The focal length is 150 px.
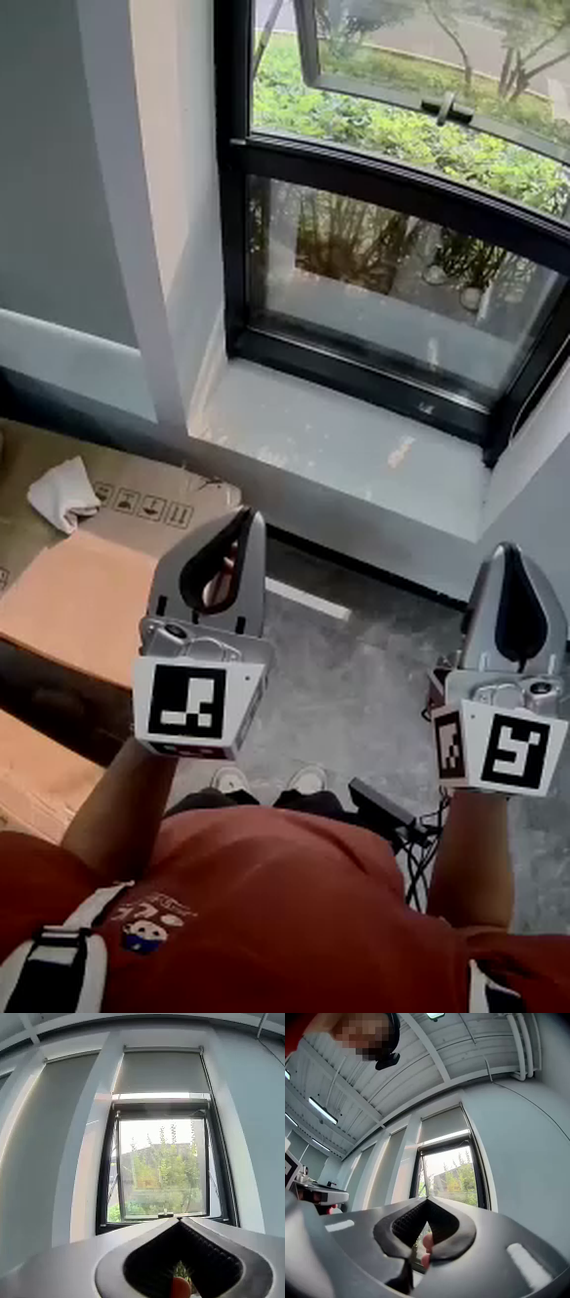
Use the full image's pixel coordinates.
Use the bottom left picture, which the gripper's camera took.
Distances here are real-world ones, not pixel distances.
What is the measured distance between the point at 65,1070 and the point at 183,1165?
1383mm

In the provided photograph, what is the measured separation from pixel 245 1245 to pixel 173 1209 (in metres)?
1.127

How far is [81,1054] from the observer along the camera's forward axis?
52.30 inches

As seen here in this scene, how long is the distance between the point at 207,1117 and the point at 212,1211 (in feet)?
2.321

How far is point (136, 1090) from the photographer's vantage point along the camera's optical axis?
1.047 meters

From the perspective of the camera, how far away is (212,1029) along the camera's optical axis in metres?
0.998

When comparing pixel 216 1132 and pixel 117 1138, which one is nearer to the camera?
pixel 216 1132

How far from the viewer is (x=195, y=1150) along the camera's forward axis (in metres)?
1.075

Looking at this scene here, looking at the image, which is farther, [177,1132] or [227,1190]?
[177,1132]

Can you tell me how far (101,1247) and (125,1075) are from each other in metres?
1.273

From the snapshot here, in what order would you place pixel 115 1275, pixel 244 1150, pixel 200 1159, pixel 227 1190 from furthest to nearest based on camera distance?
pixel 200 1159
pixel 227 1190
pixel 244 1150
pixel 115 1275

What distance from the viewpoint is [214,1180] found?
0.908 m

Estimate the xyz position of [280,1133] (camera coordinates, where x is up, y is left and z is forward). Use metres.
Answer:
(0.107, -0.704, 0.543)

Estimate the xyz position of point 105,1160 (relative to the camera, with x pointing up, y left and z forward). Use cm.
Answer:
(-3.3, 21.9, 90.8)

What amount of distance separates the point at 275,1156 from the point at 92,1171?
0.910 metres

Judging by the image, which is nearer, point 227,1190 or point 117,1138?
point 227,1190

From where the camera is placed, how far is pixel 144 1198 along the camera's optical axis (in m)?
1.137

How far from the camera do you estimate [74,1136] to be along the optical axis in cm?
69.6

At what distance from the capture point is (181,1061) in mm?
1139

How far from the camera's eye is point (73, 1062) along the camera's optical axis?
4.301 ft

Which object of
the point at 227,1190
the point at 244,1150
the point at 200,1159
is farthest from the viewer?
the point at 200,1159

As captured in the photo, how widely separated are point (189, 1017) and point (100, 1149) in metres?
1.503

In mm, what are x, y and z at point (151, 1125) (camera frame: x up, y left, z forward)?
(227, -66, 1121)
